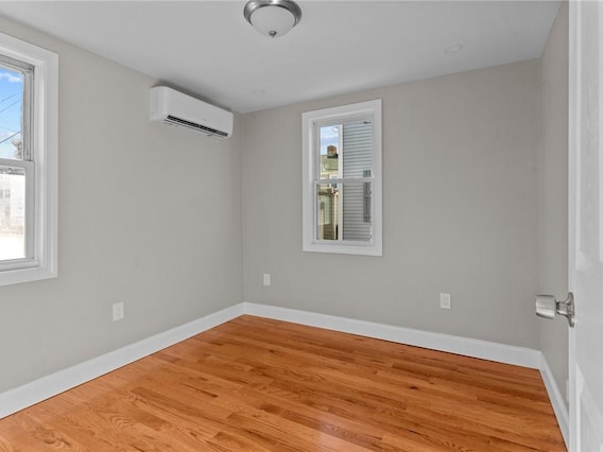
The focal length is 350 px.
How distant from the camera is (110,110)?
2.63 m

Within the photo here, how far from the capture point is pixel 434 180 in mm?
3022

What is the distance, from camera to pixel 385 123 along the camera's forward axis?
3215 mm

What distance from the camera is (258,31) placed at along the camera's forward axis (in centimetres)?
216

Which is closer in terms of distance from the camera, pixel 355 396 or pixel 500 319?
pixel 355 396

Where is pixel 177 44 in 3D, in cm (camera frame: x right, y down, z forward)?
(-85, -125, 240)

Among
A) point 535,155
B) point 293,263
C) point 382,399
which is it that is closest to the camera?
point 382,399

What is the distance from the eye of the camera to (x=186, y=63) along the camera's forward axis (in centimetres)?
270

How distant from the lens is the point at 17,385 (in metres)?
2.09

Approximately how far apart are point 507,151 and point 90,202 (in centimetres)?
315

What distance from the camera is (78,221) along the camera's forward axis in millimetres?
2434

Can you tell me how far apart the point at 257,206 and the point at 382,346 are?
197 cm

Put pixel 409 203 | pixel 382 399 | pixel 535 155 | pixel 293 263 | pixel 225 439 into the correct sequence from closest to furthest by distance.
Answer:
pixel 225 439
pixel 382 399
pixel 535 155
pixel 409 203
pixel 293 263

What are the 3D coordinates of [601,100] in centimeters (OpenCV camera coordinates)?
(49, -20, 58)

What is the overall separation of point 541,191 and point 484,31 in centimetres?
117

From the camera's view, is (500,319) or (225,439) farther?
(500,319)

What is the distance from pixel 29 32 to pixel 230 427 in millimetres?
2663

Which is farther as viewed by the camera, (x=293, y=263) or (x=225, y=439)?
(x=293, y=263)

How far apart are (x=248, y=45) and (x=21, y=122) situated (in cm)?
156

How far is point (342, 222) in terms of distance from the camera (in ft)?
11.8

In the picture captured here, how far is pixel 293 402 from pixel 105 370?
145cm

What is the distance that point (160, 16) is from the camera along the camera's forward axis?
6.83 ft

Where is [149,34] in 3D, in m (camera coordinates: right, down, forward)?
(-0.99, -1.25, 2.28)
